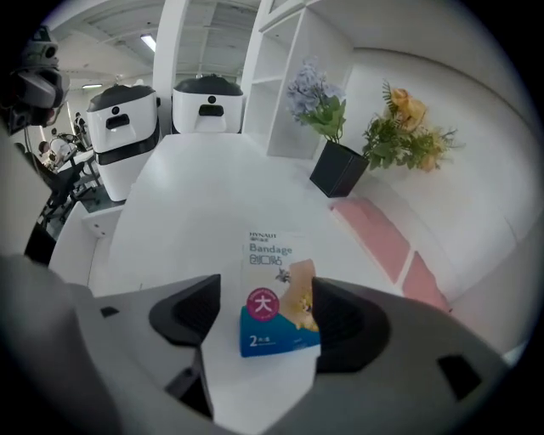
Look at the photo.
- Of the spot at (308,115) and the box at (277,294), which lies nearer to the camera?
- the box at (277,294)
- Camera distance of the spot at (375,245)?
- 207 millimetres
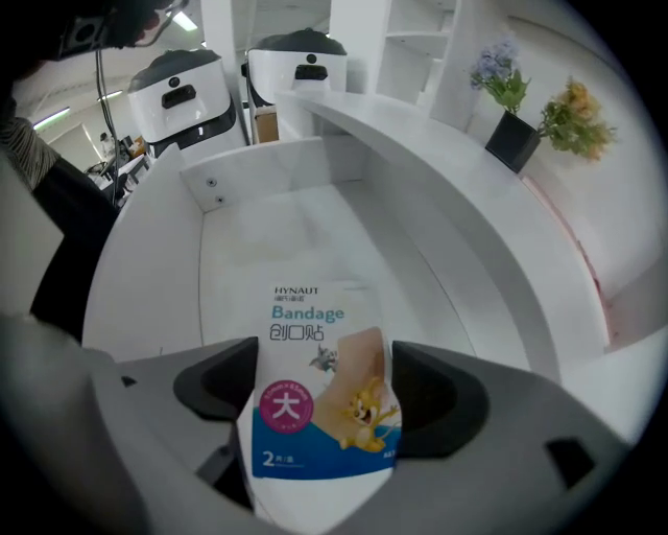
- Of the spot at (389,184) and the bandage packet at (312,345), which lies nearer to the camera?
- the bandage packet at (312,345)
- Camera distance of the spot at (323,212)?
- 225 millimetres
